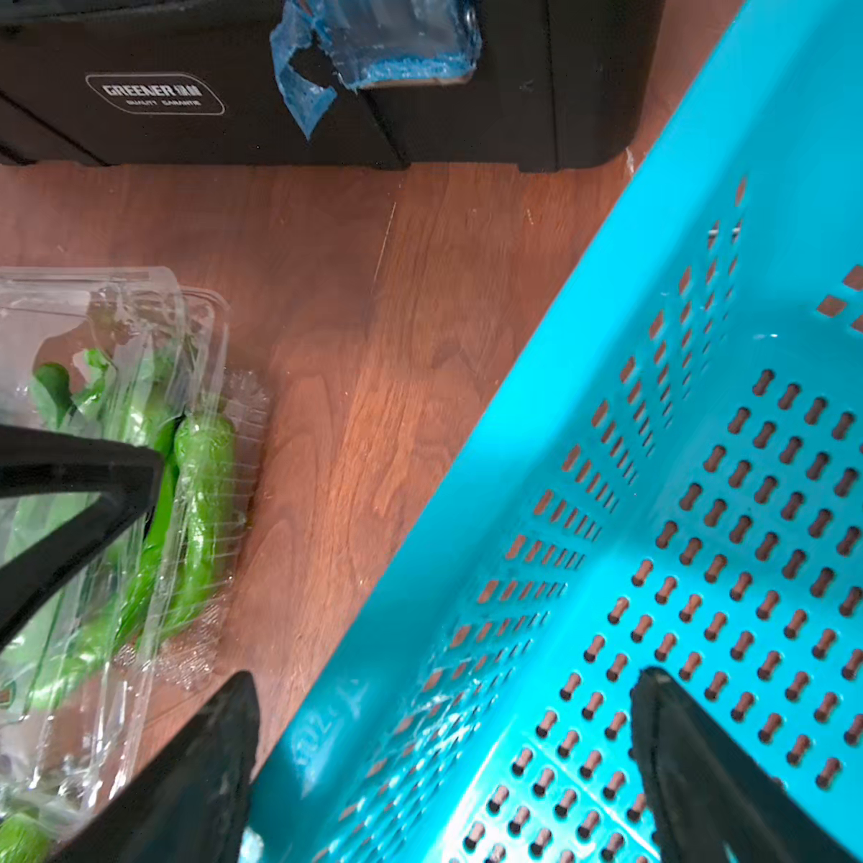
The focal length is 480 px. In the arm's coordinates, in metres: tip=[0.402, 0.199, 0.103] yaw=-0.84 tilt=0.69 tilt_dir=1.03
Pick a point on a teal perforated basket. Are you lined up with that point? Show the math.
Teal perforated basket: pixel (804, 480)
Going straight down, the gripper lands at: (487, 667)
Error right in the image ≈ 0.097 m
Error up in the image ≈ 0.047 m
Image right, in the arm's axes = (cos(yaw), sin(yaw)) = (cos(-0.84), sin(-0.84)) = (0.667, -0.745)
Image up, in the arm's axes = (-sin(yaw), cos(yaw)) = (0.745, 0.667)
Move = error right × image right + error up × image up = 0.097 × (0.667, -0.745) + 0.047 × (0.745, 0.667) = (0.100, -0.041) m
New position = tip + move = (0.402, 0.199) + (0.100, -0.041) = (0.502, 0.158) m
Length of the move = √(0.100² + (-0.041)²) = 0.108 m
Lined up (within 0.02 m)? 0.108 ≥ 0.02, so no
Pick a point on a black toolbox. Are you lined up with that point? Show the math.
Black toolbox: pixel (37, 73)
Going straight down, the gripper lands at: (487, 667)
Error right in the image ≈ -0.187 m
Error up in the image ≈ 0.202 m
Image right, in the arm's axes = (cos(yaw), sin(yaw)) = (cos(-0.84), sin(-0.84)) = (0.667, -0.745)
Image up, in the arm's axes = (-sin(yaw), cos(yaw)) = (0.745, 0.667)
Move = error right × image right + error up × image up = -0.187 × (0.667, -0.745) + 0.202 × (0.745, 0.667) = (0.026, 0.274) m
New position = tip + move = (0.402, 0.199) + (0.026, 0.274) = (0.428, 0.473) m
Length of the move = √(0.026² + 0.274²) = 0.275 m
Lined up (within 0.02 m)? 0.275 ≥ 0.02, so no
